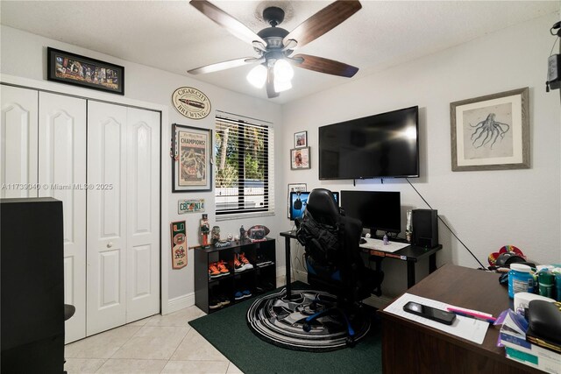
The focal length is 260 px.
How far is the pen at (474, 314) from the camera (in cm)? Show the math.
Edge pixels: (447, 307), (495, 320)
Physical size parallel to the image plane ≈ 19.9 cm
Size in the image = sqrt((495 - 447)^2 + (320 - 307)^2) = 50 px
Distance = focal length * physical size / size in the image = 260 * 19.9 / 50 = 103.5 cm
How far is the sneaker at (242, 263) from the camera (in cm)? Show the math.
Edge pixels: (234, 265), (253, 265)
Physical size parallel to the image plane ≈ 22.7 cm
Size in the image = 253 - 234 = 19 px
Distance = focal length * physical size / size in the image = 260 * 22.7 / 19 = 310.6 cm
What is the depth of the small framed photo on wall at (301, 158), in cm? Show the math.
Edge pixels: (300, 147), (300, 169)
Physical size parallel to the image plane ≈ 30.9 cm
Size in the image = 169 - 147 = 22 px
Distance = focal length * physical size / size in the image = 260 * 30.9 / 22 = 365.2 cm
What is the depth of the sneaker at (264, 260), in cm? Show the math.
Edge pixels: (254, 261), (275, 261)
Physical size parallel to the image plane ≈ 25.8 cm
Size in the image = 275 - 254 = 21 px
Distance = focal length * physical size / size in the image = 260 * 25.8 / 21 = 319.4 cm
